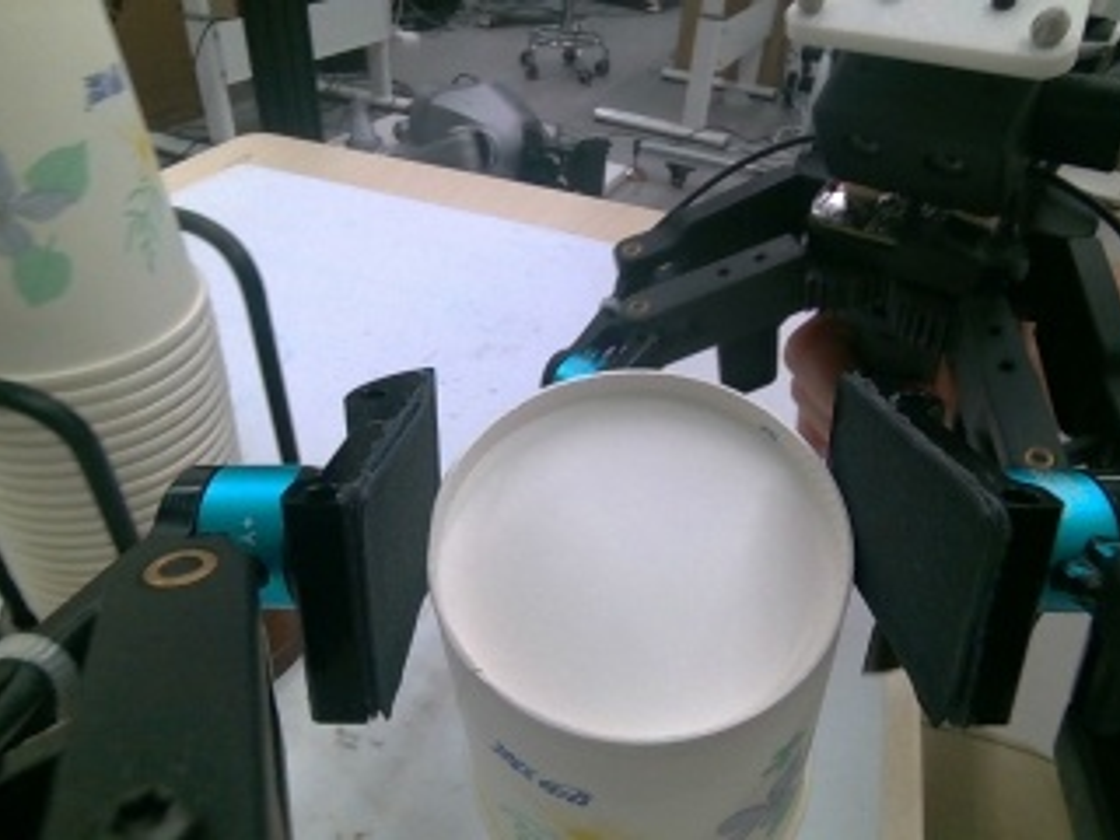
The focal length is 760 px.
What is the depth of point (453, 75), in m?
3.062
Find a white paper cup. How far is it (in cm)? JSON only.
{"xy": [642, 547], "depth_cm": 8.4}
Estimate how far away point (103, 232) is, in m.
0.172
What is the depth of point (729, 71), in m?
3.228
